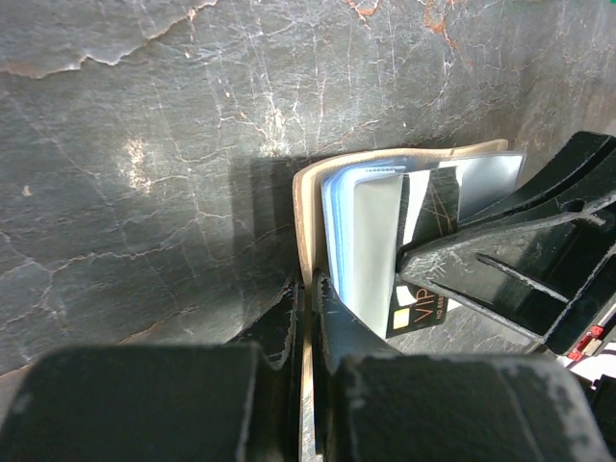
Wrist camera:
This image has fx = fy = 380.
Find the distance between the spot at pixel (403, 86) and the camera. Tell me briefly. Somewhere near 163 millimeters.
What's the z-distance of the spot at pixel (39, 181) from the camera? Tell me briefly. Roughly 86 millimeters.
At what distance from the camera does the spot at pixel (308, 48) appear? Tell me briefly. It's 125 millimeters away.
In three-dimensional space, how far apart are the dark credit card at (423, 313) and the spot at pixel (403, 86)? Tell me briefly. Roughly 111 millimeters in a straight line.
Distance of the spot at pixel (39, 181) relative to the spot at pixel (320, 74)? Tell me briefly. ~91 millimeters
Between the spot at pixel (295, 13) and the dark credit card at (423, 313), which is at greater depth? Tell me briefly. I think the dark credit card at (423, 313).
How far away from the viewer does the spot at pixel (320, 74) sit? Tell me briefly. About 131 millimeters.
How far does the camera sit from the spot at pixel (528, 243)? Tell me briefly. Approximately 176 millimeters.
